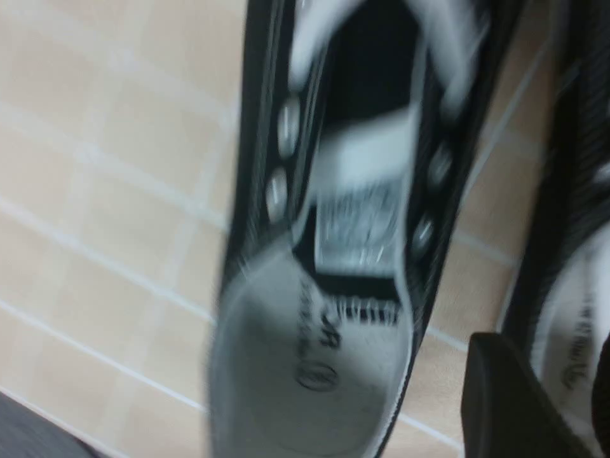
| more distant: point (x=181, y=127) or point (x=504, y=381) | Point (x=181, y=127). |
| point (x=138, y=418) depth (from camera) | 25 cm. |
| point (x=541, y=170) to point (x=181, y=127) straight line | 14 cm. |
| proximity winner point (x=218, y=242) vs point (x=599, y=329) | Point (x=599, y=329). |
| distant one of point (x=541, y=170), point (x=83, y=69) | Point (x=83, y=69). |
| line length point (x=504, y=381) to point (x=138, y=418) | 20 cm. |
